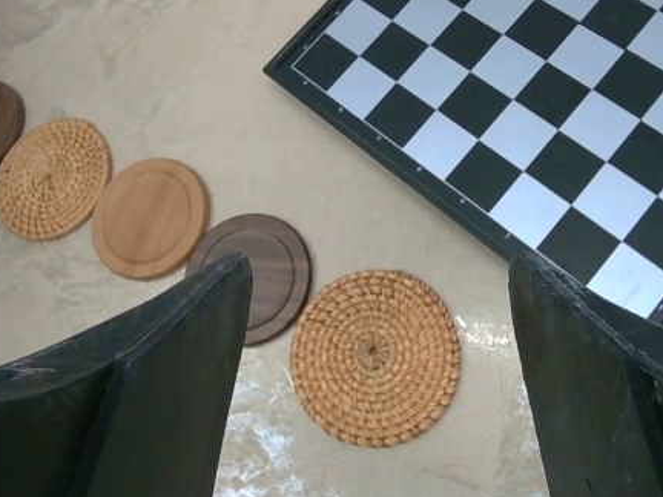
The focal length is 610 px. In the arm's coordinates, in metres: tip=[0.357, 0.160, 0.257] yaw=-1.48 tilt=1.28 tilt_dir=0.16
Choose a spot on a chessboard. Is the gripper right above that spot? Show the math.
Chessboard: at (603, 91)
Spot straight below the gripper: (459, 370)
Error right in the image ≈ 0.102 m
Error up in the image ≈ 0.166 m
Image right, in the arm's axes = (cos(yaw), sin(yaw)) = (cos(-1.48), sin(-1.48)) = (0.091, -0.996)
Image up, in the arm's axes = (-sin(yaw), cos(yaw)) = (0.996, 0.091)
Move = error right × image right + error up × image up = 0.102 × (0.091, -0.996) + 0.166 × (0.996, 0.091) = (0.175, -0.086) m
Goal = tip + move = (0.357, 0.160) + (0.175, -0.086) = (0.532, 0.074) m
Length of the move = √(0.175² + (-0.086)²) = 0.195 m
Lined up (within 0.02 m)? 0.195 ≥ 0.02, so no
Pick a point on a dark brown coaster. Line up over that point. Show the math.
Dark brown coaster: at (275, 252)
Spot straight below the gripper: (459, 370)
Error right in the image ≈ -0.119 m
Error up in the image ≈ 0.077 m
Image right, in the arm's axes = (cos(yaw), sin(yaw)) = (cos(-1.48), sin(-1.48)) = (0.091, -0.996)
Image up, in the arm's axes = (-sin(yaw), cos(yaw)) = (0.996, 0.091)
Move = error right × image right + error up × image up = -0.119 × (0.091, -0.996) + 0.077 × (0.996, 0.091) = (0.066, 0.126) m
Goal = tip + move = (0.357, 0.160) + (0.066, 0.126) = (0.423, 0.286) m
Length of the move = √(0.066² + 0.126²) = 0.142 m
Lined up to begin with (within 0.02 m)? 0.142 ≥ 0.02, so no
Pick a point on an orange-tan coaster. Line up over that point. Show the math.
Orange-tan coaster: at (149, 223)
Spot straight below the gripper: (459, 370)
Error right in the image ≈ -0.214 m
Error up in the image ≈ 0.104 m
Image right, in the arm's axes = (cos(yaw), sin(yaw)) = (cos(-1.48), sin(-1.48)) = (0.091, -0.996)
Image up, in the arm's axes = (-sin(yaw), cos(yaw)) = (0.996, 0.091)
Move = error right × image right + error up × image up = -0.214 × (0.091, -0.996) + 0.104 × (0.996, 0.091) = (0.084, 0.223) m
Goal = tip + move = (0.357, 0.160) + (0.084, 0.223) = (0.441, 0.383) m
Length of the move = √(0.084² + 0.223²) = 0.238 m
Lined up to begin with (within 0.02 m)? 0.238 ≥ 0.02, so no
